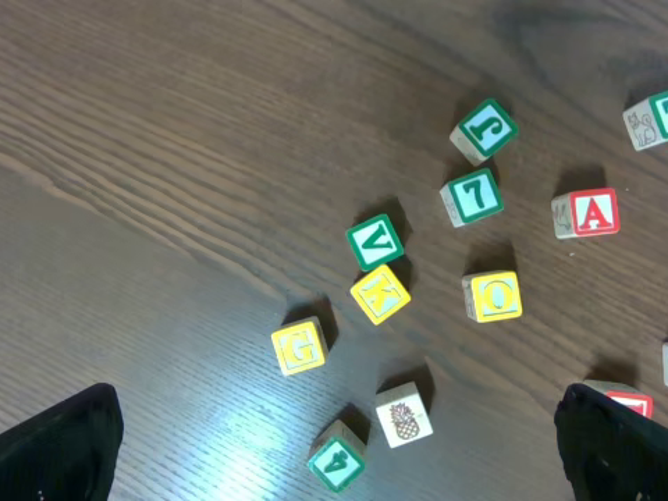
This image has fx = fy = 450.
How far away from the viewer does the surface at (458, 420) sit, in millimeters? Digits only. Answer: 324
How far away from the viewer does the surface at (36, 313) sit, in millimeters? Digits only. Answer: 347
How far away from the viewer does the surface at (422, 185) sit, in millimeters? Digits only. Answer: 330
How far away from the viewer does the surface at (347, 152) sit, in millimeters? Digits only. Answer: 334
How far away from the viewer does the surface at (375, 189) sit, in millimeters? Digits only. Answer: 332
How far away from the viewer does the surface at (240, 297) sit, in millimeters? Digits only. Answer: 337
